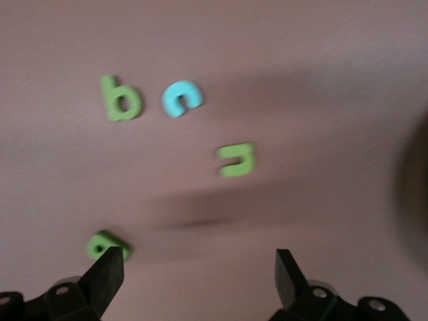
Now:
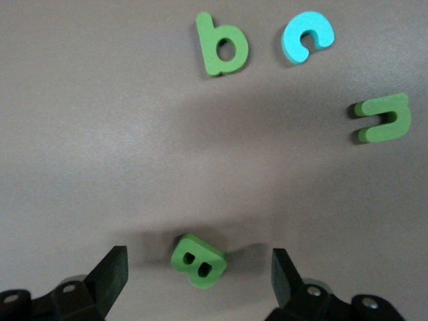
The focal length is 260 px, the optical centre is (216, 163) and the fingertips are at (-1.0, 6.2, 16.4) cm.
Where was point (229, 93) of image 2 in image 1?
[126, 134]
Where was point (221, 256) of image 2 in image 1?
[125, 248]
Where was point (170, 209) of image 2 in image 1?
[86, 212]
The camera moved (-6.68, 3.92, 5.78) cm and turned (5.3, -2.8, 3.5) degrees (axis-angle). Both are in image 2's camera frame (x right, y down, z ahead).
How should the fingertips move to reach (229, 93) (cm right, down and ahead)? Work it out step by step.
In image 1: (126, 134)
Lens distortion: small
Without the rotation = (126, 134) rotated by (-5.3, 2.8, -3.5) degrees = (140, 163)
Disparity in x = 140 - 229 = -89 px
Pixels from centre = 140 - 216 = -76 px
Depth = (focal length * move right - pixels from centre * move ahead) / disparity = (260 * (-6.68) - (-76) * 5.78) / (-89) = (-1736.8 - (-439.28)) / (-89) = -1297.52 / (-89) = 14.6 cm
Right of the camera = (x - centre x) * depth / focal length = (229 - 216) * 14.6 / 260 = 0.7 cm
Down from the camera = (y - centre y) * depth / focal length = (93 - 163) * 14.6 / 260 = -3.9 cm
From the fingertips = (right, down, depth) - fingertips = (0.7, -3.9, 14.6) - (-1.0, 6.2, 16.4) = (1.7, -10.1, -1.8) cm
Is that point where the fingertips would close? no
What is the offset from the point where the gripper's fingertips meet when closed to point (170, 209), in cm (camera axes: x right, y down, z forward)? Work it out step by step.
In image 1: (86, 212)
Lens distortion: small
Without the rotation = (86, 212) rotated by (-5.3, 2.8, -3.5) degrees = (103, 244)
Disparity in x = 103 - 170 = -67 px
Pixels from centre = 103 - 216 = -113 px
Depth = (focal length * move right - pixels from centre * move ahead) / disparity = (260 * (-6.68) - (-113) * 5.78) / (-67) = (-1736.8 - (-653.14)) / (-67) = -1083.66 / (-67) = 16.2 cm
Right of the camera = (x - centre x) * depth / focal length = (170 - 216) * 16.2 / 260 = -2.9 cm
Down from the camera = (y - centre y) * depth / focal length = (209 - 163) * 16.2 / 260 = 2.9 cm
From the fingertips = (right, down, depth) - fingertips = (-2.9, 2.9, 16.2) - (-1.0, 6.2, 16.4) = (-1.9, -3.3, -0.2) cm
Is that point where the fingertips would close? no
